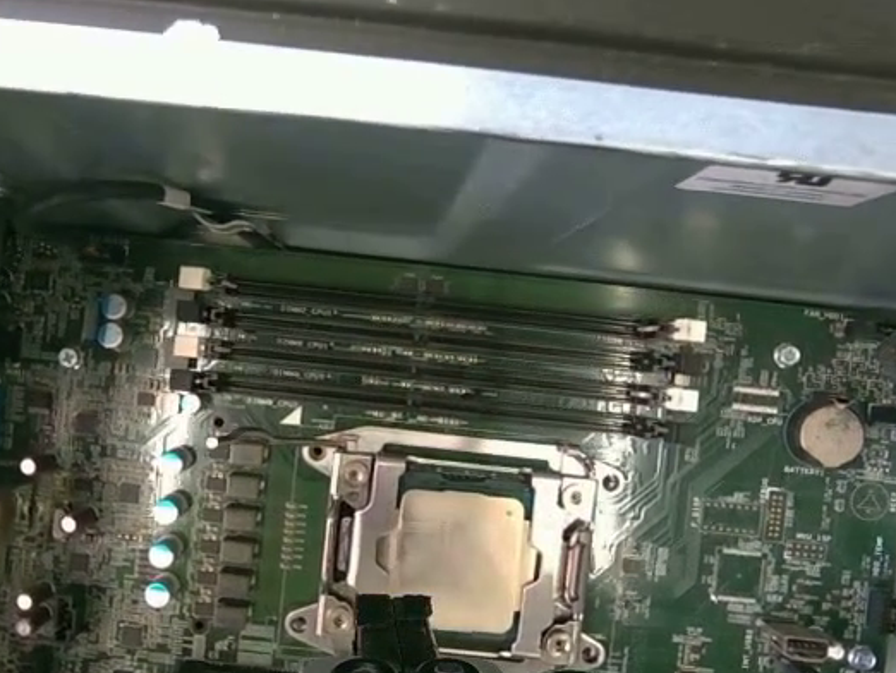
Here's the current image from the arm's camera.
The coin battery has a depth from the camera of 0.211 meters.
The cpu cover has a depth from the camera of 0.212 meters.
The coin battery is approximately 0.023 meters in width.
The 3D distance between the cpu cover at (347, 536) and the coin battery at (831, 433) comes to 0.155 meters.
